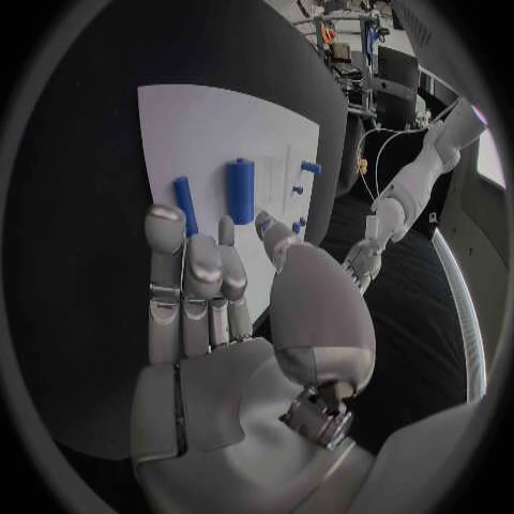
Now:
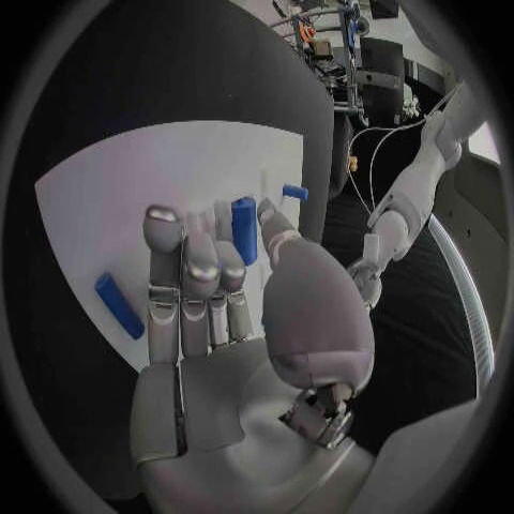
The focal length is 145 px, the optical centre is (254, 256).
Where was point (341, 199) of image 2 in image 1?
[349, 201]
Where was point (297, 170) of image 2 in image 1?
[312, 153]
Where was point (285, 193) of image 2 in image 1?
[303, 168]
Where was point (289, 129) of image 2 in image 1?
[307, 116]
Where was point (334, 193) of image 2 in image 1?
[342, 190]
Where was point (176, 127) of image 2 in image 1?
[238, 95]
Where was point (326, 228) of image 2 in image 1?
[332, 221]
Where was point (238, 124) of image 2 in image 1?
[275, 105]
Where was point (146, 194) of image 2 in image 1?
[215, 131]
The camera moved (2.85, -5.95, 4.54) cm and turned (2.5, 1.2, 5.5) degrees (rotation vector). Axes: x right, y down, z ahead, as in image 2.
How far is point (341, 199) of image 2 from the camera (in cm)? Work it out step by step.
Same point in image 1: (349, 201)
Lens distortion: too large to triangulate
Estimated depth ~ 207.0 cm
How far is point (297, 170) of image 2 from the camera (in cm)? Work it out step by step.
Same point in image 1: (312, 153)
Lens distortion: too large to triangulate
Estimated depth ~ 27.2 cm
